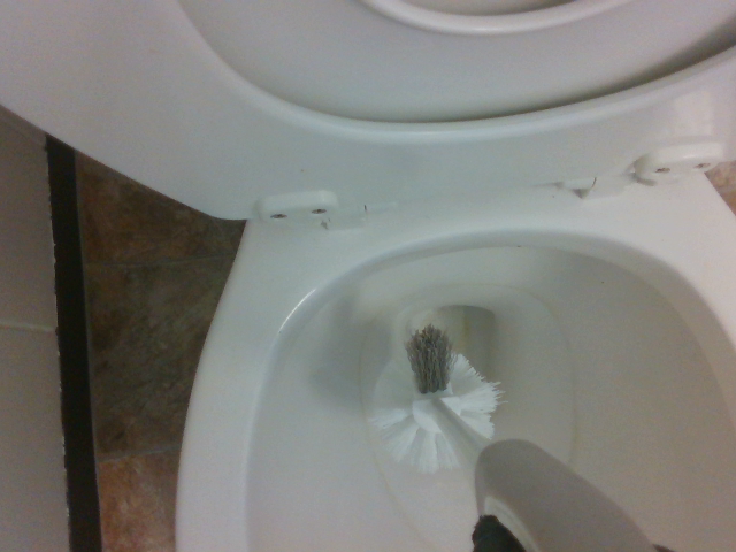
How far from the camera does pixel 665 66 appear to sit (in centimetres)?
27.9

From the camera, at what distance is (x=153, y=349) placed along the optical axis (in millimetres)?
789

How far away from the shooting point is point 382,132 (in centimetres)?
28.5

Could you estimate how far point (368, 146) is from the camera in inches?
11.49

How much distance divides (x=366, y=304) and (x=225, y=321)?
152 mm

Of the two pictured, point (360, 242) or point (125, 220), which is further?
point (125, 220)

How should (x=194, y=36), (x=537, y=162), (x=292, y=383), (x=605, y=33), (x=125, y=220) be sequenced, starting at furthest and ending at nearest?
(x=125, y=220), (x=292, y=383), (x=537, y=162), (x=605, y=33), (x=194, y=36)

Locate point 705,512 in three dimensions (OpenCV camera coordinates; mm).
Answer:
(201, 145, 421)

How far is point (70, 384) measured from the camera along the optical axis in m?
0.72

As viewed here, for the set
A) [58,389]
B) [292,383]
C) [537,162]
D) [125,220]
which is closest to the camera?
[537,162]

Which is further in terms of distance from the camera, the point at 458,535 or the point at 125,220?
the point at 125,220

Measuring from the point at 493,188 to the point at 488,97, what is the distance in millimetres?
72

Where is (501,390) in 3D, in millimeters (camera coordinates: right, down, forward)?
(116, 106, 612)

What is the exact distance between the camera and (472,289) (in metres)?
0.58

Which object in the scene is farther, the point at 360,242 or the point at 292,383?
the point at 292,383

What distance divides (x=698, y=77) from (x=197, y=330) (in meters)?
0.64

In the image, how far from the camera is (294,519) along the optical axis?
1.471 ft

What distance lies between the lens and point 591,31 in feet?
0.83

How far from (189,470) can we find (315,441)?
129mm

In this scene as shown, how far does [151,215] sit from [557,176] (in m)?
0.58

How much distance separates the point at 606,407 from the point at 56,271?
54.9 cm

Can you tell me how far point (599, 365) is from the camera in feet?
1.68

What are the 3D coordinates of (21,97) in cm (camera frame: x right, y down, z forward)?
(-11.7, -5.8, 23.8)
